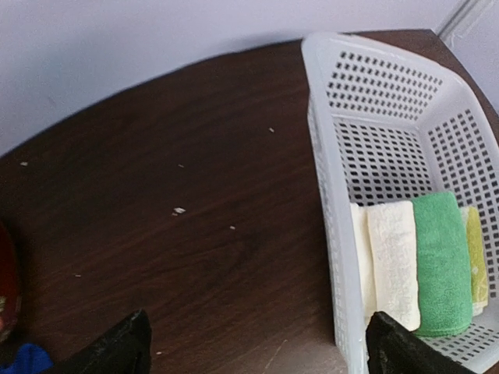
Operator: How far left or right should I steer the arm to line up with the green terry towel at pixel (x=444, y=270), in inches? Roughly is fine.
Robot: 7 in to the right, more or less.
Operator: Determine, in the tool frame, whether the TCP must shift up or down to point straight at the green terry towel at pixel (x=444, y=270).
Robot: You'd move down.
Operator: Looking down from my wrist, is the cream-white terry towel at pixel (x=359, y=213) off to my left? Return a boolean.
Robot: False
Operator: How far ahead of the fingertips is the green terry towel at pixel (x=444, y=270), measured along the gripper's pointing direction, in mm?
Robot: 97 mm.
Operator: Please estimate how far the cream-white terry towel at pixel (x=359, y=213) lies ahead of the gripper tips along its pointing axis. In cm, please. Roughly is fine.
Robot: Estimated 15 cm.
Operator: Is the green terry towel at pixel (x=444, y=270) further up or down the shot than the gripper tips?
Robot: The green terry towel at pixel (x=444, y=270) is further up in the shot.
